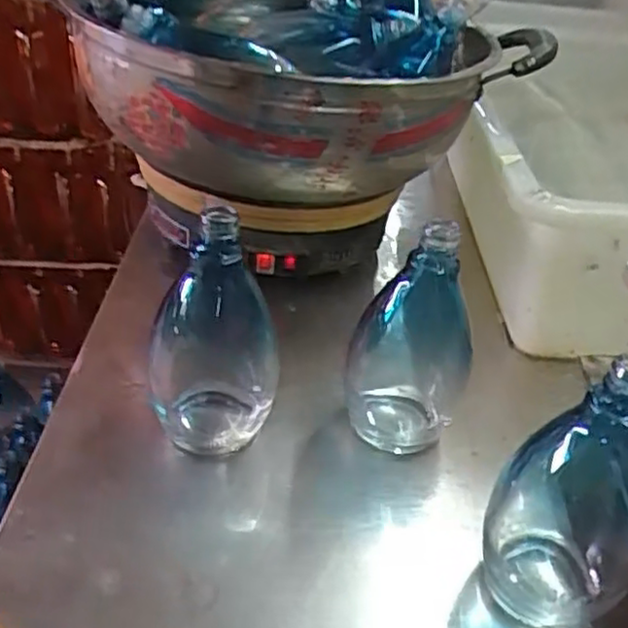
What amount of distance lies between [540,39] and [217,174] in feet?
0.943

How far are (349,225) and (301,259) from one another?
5.2 cm

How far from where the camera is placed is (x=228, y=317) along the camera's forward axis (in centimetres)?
41.0

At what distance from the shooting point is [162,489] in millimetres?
407

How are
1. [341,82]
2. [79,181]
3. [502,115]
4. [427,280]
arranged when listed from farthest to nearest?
[79,181], [502,115], [341,82], [427,280]

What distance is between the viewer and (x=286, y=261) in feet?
1.821

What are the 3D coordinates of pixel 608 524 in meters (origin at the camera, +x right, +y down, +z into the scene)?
(0.139, 0.100, 0.329)

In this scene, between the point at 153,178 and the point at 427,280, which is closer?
the point at 427,280

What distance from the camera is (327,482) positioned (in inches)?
16.27

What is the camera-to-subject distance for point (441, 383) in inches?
19.11

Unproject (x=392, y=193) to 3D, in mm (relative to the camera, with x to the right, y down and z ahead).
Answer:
(63, -97, 568)

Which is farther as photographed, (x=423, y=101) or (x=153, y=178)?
(x=153, y=178)

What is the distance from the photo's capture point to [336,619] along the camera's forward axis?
340 millimetres

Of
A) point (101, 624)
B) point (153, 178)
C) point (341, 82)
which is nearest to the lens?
point (101, 624)

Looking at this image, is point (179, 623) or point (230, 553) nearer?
point (179, 623)

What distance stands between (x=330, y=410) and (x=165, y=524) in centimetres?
13.1

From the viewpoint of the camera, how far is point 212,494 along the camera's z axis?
401mm

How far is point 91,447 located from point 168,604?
11.9 cm

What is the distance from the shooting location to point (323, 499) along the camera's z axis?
0.402m

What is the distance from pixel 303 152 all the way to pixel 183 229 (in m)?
0.151

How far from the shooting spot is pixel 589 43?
3.007 ft

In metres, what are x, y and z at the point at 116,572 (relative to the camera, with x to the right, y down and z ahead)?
(-0.098, 0.128, 0.353)

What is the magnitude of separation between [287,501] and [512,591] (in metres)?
0.130
